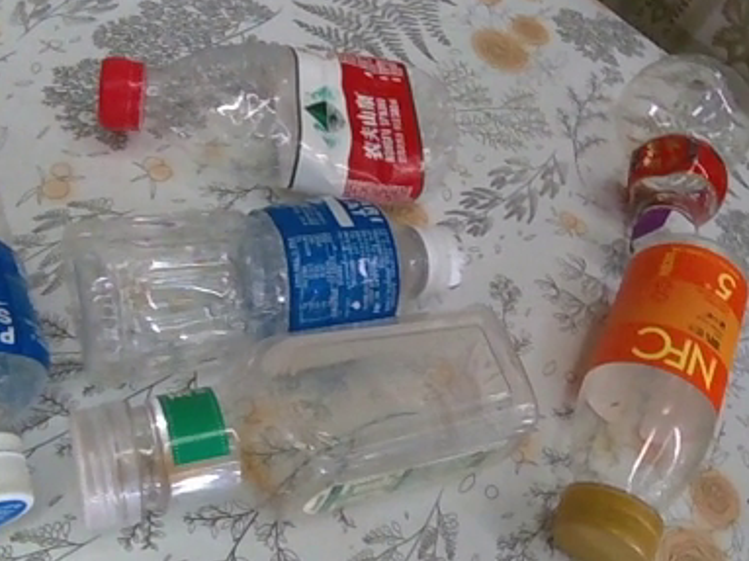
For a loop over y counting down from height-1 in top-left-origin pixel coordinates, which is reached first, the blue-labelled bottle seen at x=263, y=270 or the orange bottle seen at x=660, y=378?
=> The orange bottle.
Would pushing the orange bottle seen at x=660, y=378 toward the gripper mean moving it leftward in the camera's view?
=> Yes.
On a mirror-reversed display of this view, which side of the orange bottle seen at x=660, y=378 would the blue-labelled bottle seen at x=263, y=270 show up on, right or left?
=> Right.
